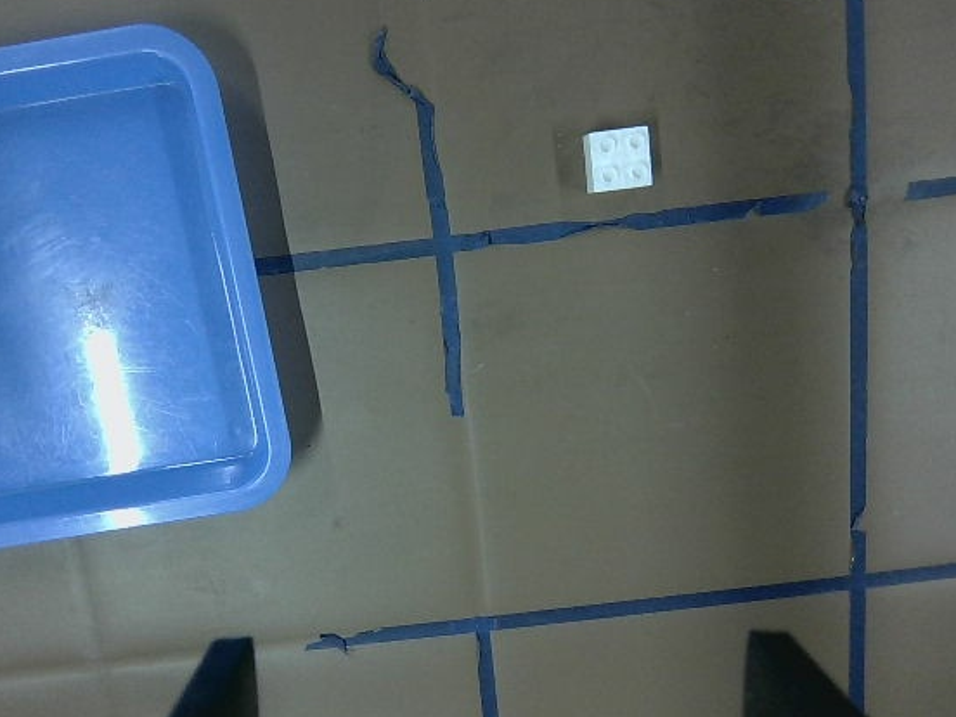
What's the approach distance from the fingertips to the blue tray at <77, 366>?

31.4 cm more.

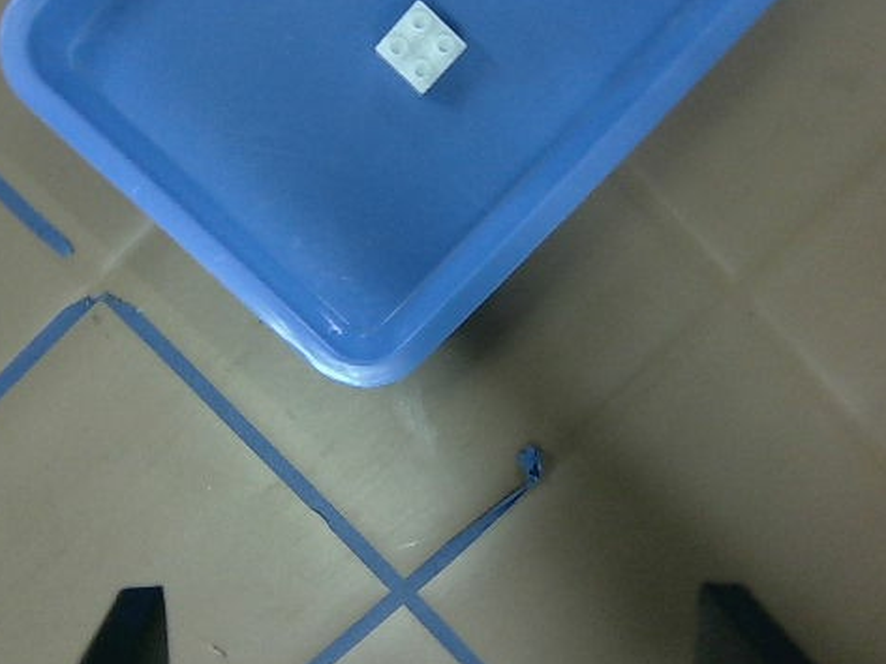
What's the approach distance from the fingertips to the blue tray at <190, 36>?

32.5 cm more.

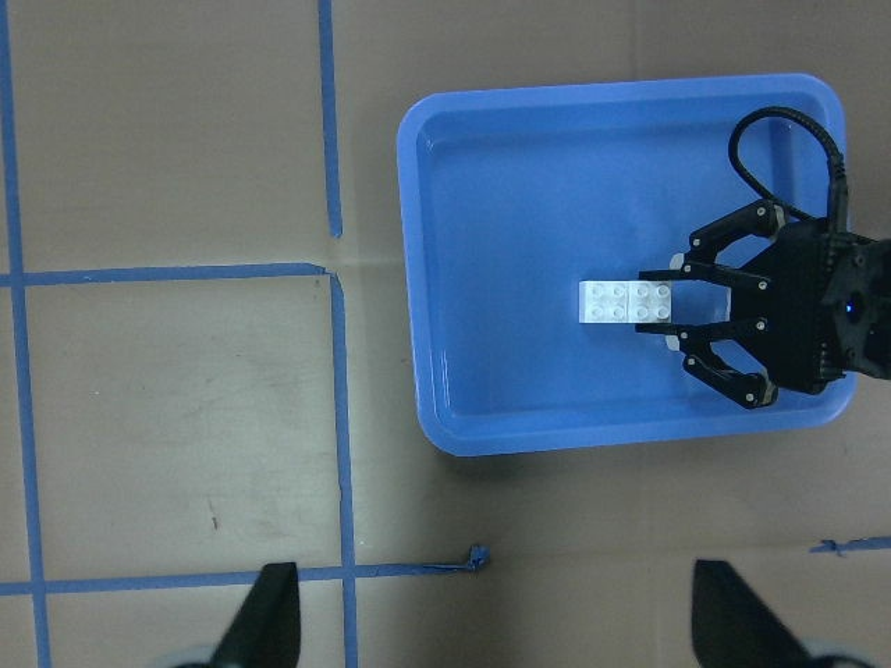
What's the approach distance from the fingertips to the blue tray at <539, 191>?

35.9 cm more.

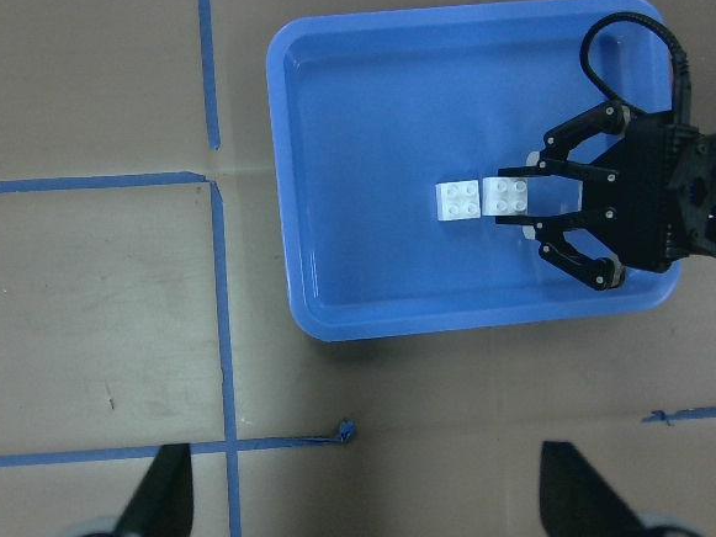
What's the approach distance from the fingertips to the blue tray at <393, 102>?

35.6 cm more.

